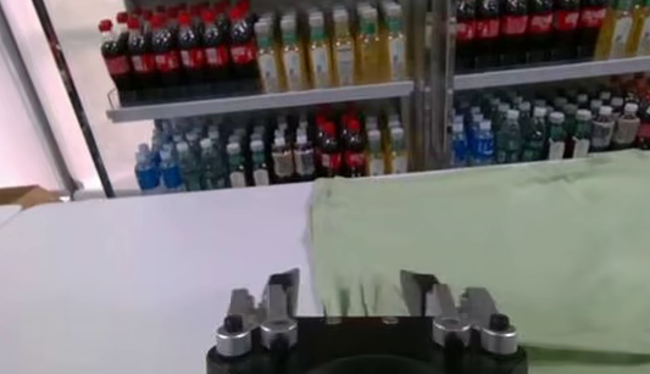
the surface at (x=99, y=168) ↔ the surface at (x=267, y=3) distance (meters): 0.74
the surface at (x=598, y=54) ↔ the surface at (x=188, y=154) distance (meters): 1.23
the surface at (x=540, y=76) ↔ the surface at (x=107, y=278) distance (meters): 1.17
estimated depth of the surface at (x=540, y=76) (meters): 1.12
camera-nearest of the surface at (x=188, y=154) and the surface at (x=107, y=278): surface at (x=107, y=278)
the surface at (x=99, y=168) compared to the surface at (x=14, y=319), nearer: surface at (x=14, y=319)
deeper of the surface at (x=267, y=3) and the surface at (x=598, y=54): surface at (x=267, y=3)
